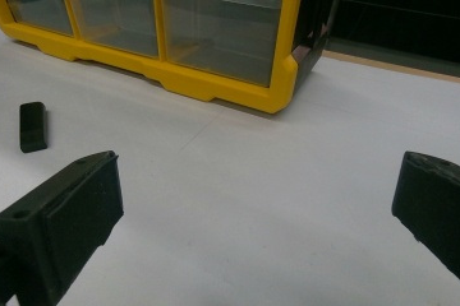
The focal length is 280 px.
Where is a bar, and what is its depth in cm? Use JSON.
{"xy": [33, 126], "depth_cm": 21.1}
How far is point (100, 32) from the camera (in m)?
0.30
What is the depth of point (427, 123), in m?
0.27
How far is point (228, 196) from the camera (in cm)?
17.9
